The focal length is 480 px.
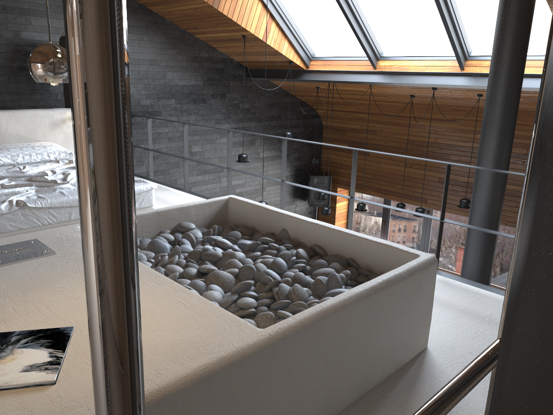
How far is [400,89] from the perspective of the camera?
740 centimetres

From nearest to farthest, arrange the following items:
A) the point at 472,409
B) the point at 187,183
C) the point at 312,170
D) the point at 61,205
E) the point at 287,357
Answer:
the point at 287,357 < the point at 472,409 < the point at 61,205 < the point at 187,183 < the point at 312,170

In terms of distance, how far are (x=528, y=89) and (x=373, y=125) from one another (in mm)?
4168

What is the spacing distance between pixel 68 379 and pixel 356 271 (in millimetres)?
1844

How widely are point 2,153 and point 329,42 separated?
4813mm

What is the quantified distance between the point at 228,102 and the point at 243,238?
5.52m

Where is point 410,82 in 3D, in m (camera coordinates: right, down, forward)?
(1.83, -1.69, 6.53)

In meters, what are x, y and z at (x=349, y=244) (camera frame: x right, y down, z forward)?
(0.47, 0.24, 3.09)

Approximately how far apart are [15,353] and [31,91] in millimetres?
5720

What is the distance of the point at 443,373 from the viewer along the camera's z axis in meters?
2.61

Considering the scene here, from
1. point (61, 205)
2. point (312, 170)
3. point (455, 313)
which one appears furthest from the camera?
point (312, 170)

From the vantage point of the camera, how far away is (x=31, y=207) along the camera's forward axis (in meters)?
3.38

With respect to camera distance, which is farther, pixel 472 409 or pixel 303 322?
pixel 472 409

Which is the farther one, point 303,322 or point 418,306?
point 418,306

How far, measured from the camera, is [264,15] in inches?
275

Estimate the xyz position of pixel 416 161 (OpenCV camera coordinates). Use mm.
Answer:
(2652, -848, 9099)

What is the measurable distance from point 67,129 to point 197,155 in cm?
313

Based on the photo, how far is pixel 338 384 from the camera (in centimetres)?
222

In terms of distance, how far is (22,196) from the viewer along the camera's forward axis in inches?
134

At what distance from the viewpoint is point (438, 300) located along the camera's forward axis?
349 cm

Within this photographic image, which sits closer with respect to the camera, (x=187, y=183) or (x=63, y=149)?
(x=63, y=149)

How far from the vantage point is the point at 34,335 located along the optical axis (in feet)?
5.74

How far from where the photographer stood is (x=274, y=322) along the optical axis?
228cm
